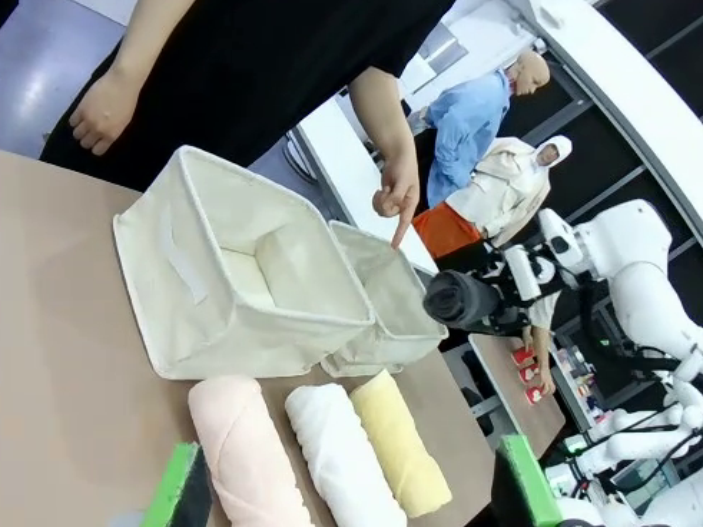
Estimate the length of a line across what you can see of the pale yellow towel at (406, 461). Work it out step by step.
Real size ~ 20.8 cm
Endpoints: (367, 383), (432, 512)
Apparent size = sqrt((432 - 367)**2 + (512 - 383)**2) = 144 px
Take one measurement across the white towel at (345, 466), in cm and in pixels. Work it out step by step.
Real size ~ 8.0 cm
Endpoints: (313, 482), (374, 453)
Apparent size = sqrt((374 - 313)**2 + (482 - 453)**2) = 68 px
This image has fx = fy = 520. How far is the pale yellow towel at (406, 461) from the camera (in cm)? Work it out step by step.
Distance from the camera = focal length * real size / apparent size = 520 * 20.8 / 144 = 75.1 cm
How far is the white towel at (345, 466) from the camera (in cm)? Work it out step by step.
Distance from the camera = focal length * real size / apparent size = 520 * 8.0 / 68 = 61.2 cm
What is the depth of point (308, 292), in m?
0.74
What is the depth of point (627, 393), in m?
3.67
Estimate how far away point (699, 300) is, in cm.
352.4
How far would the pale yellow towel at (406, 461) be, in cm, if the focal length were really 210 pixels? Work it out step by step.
Distance from the camera = focal length * real size / apparent size = 210 * 20.8 / 144 = 30.3 cm
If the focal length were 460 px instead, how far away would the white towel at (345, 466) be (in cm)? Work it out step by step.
Distance from the camera = focal length * real size / apparent size = 460 * 8.0 / 68 = 54.1 cm
